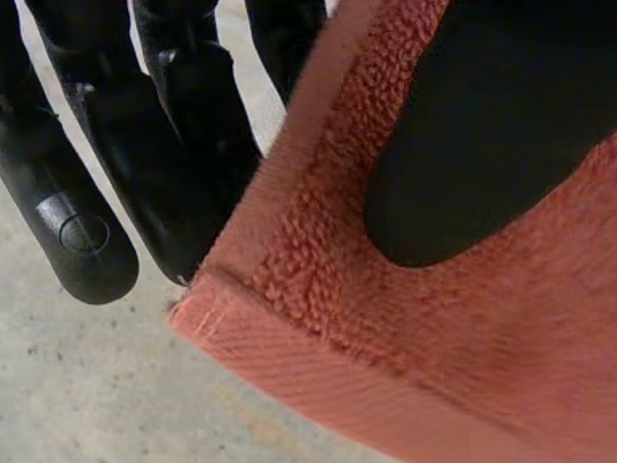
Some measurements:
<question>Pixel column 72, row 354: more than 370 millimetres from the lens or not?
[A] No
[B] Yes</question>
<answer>[B]</answer>
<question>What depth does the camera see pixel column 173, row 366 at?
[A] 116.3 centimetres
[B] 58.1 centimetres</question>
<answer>[B]</answer>
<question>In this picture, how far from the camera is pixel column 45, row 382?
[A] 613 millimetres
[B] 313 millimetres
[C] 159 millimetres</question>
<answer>[A]</answer>
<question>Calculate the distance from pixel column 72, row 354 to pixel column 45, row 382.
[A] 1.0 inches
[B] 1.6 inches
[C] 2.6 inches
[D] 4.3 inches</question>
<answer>[B]</answer>
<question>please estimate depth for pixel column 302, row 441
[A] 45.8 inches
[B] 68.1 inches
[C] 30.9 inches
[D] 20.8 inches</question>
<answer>[D]</answer>
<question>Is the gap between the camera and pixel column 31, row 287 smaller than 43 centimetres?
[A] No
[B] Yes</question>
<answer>[A]</answer>
